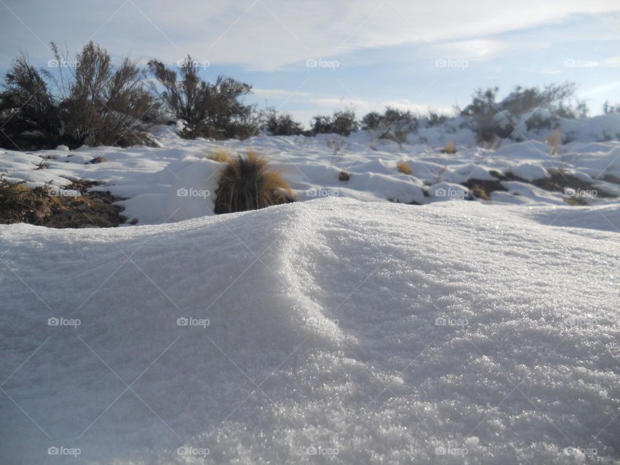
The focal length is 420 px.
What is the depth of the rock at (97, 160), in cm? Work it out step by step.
Edges: (88, 162), (106, 158)
Physical size ~ 27.9 cm
Apparent size = sqrt((106 - 88)**2 + (162 - 158)**2) = 18 px
Distance from the camera = focal length * physical size / apparent size = 420 * 27.9 / 18 = 651.0 cm
